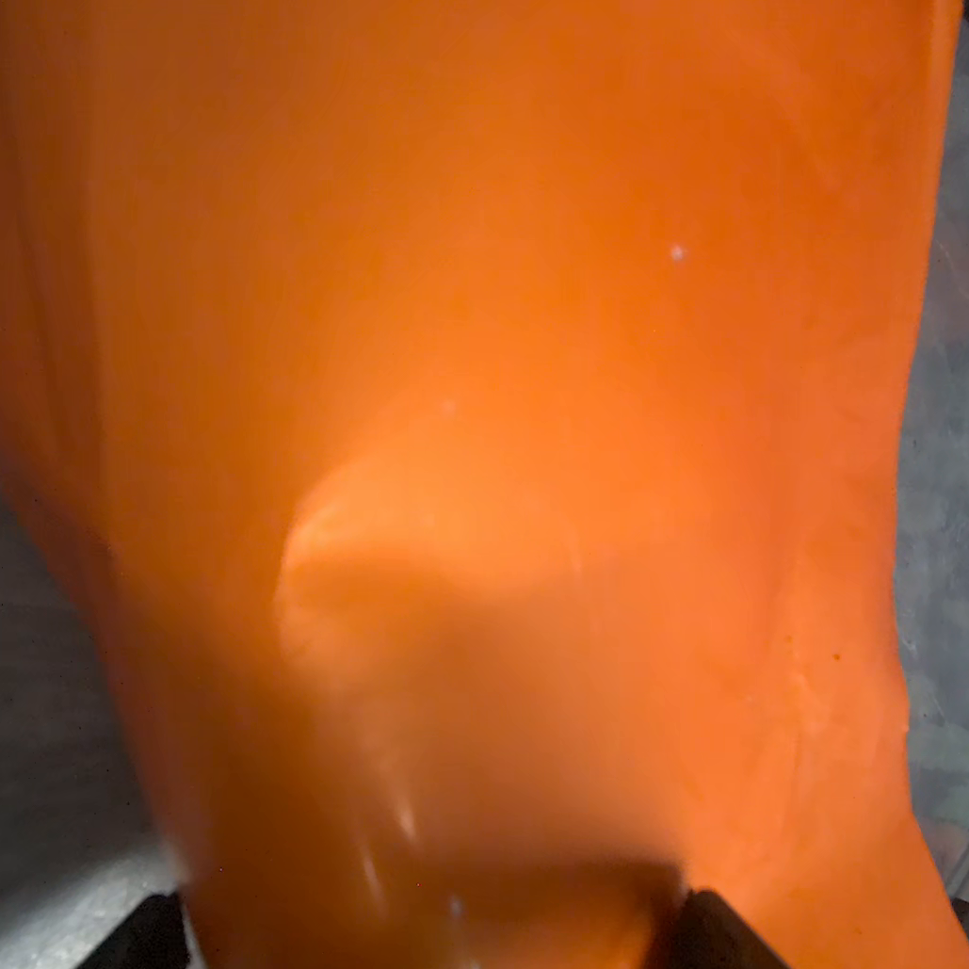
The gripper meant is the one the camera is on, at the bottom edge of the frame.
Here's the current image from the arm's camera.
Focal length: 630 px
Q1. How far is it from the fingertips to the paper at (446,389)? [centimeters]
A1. ~7.6 centimeters.

